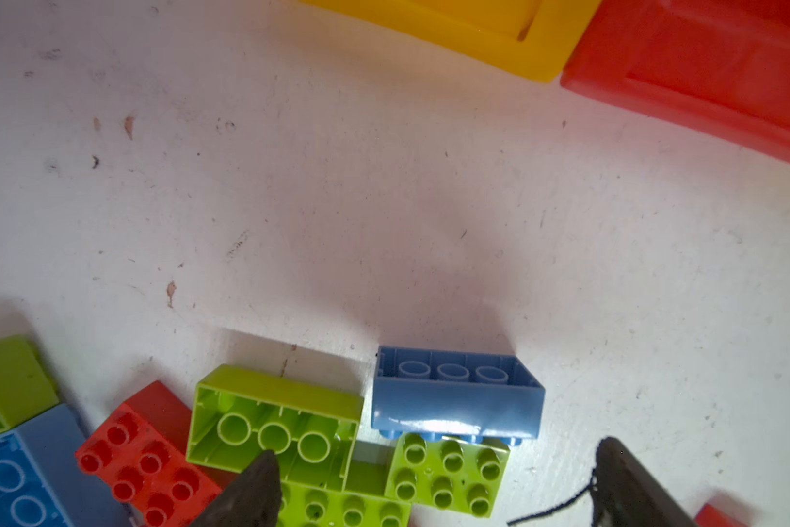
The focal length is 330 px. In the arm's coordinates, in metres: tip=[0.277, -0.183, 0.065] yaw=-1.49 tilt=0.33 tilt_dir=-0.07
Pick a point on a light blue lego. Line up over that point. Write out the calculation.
Light blue lego: at (472, 397)
Going straight down, the gripper lands at: (402, 423)
Gap right in the picture ~ 0.026 m
Gap up in the picture ~ 0.009 m
Picture right, in the arm's axes = (cos(yaw), sin(yaw)) = (cos(-1.49), sin(-1.49)) = (0.081, -0.997)
Picture up, in the arm's axes = (-sin(yaw), cos(yaw)) = (0.997, 0.081)
Move = gap right * picture right + gap up * picture up = 0.026 * (0.081, -0.997) + 0.009 * (0.997, 0.081) = (0.011, -0.025) m
New position = tip + move = (0.277, -0.183) + (0.011, -0.025) = (0.288, -0.208) m
Distance to move = sqrt(0.011**2 + (-0.025)**2) = 0.027 m
Lined up already (within 0.02 m)? 0.027 >= 0.02, so no
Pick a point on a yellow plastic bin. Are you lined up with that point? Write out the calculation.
Yellow plastic bin: at (521, 35)
Going straight down, the gripper lands at: (402, 423)
Gap right in the picture ~ 0.036 m
Gap up in the picture ~ 0.120 m
Picture right, in the arm's axes = (cos(yaw), sin(yaw)) = (cos(-1.49), sin(-1.49)) = (0.081, -0.997)
Picture up, in the arm's axes = (-sin(yaw), cos(yaw)) = (0.997, 0.081)
Move = gap right * picture right + gap up * picture up = 0.036 * (0.081, -0.997) + 0.120 * (0.997, 0.081) = (0.123, -0.026) m
New position = tip + move = (0.277, -0.183) + (0.123, -0.026) = (0.400, -0.209) m
Distance to move = sqrt(0.123**2 + (-0.026)**2) = 0.126 m
Lined up (within 0.02 m)? 0.126 >= 0.02, so no
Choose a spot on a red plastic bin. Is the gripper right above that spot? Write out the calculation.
Red plastic bin: at (757, 71)
Going straight down, the gripper lands at: (402, 423)
Gap right in the picture ~ 0.104 m
Gap up in the picture ~ 0.108 m
Picture right, in the arm's axes = (cos(yaw), sin(yaw)) = (cos(-1.49), sin(-1.49)) = (0.081, -0.997)
Picture up, in the arm's axes = (-sin(yaw), cos(yaw)) = (0.997, 0.081)
Move = gap right * picture right + gap up * picture up = 0.104 * (0.081, -0.997) + 0.108 * (0.997, 0.081) = (0.116, -0.095) m
New position = tip + move = (0.277, -0.183) + (0.116, -0.095) = (0.393, -0.278) m
Distance to move = sqrt(0.116**2 + (-0.095)**2) = 0.150 m
Lined up (within 0.02 m)? 0.150 >= 0.02, so no
